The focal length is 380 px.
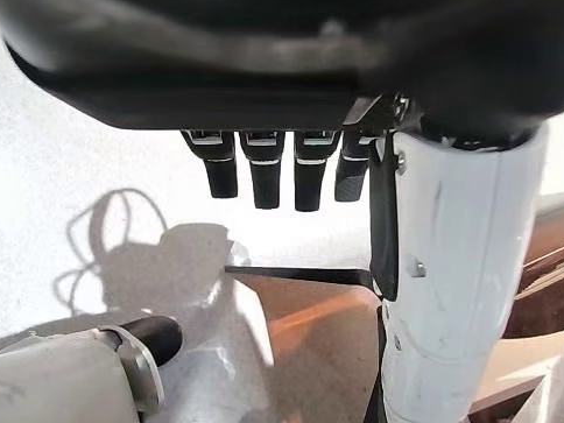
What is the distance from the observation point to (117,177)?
1.668 feet

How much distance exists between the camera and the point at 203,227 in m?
0.524

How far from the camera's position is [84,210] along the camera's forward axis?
1.587ft

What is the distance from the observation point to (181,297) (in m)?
0.486

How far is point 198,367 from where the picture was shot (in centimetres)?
46.7

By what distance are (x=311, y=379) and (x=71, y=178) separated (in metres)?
0.412

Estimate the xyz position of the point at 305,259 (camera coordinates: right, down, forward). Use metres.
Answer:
(0.035, 0.072, 0.556)

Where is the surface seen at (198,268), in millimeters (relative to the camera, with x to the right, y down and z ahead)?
(-113, 78, 505)

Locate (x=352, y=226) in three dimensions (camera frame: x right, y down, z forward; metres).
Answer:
(0.112, 0.025, 0.596)

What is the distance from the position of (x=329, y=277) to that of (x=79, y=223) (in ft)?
1.218

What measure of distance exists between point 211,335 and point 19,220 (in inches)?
10.62

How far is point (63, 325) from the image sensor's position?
1.438 feet

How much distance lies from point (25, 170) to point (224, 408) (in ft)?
1.268

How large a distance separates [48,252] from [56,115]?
18.3 centimetres

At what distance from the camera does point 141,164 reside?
0.524 meters

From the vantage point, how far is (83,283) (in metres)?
0.458

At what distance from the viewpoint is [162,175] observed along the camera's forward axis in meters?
0.528

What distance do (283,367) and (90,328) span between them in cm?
24.7
